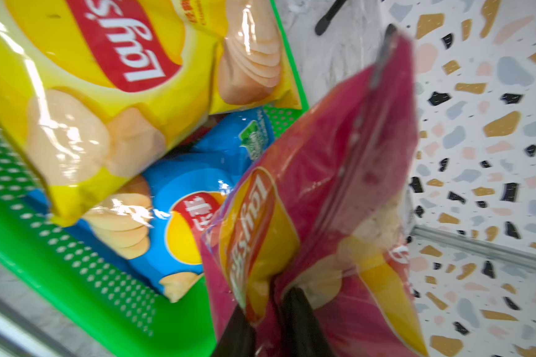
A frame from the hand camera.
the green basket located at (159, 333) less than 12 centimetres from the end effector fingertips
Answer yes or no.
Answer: no
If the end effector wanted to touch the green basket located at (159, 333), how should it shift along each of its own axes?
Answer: left 10.6 centimetres, then down 11.5 centimetres, then forward 4.9 centimetres
